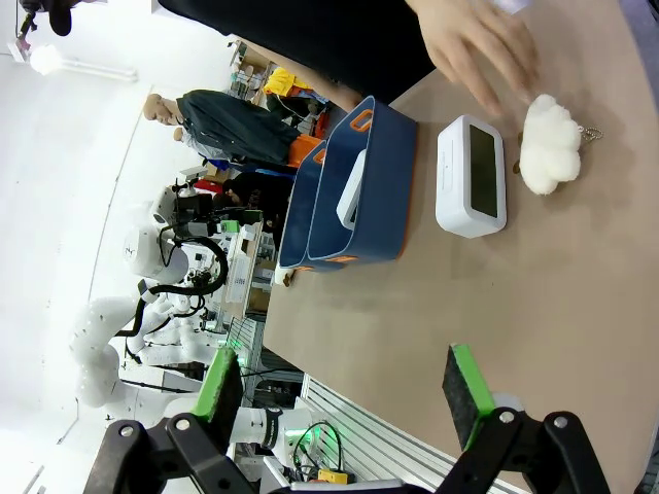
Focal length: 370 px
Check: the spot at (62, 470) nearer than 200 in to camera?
yep
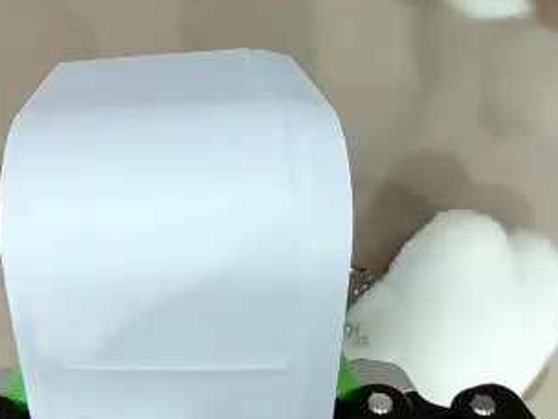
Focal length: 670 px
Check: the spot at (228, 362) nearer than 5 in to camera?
yep
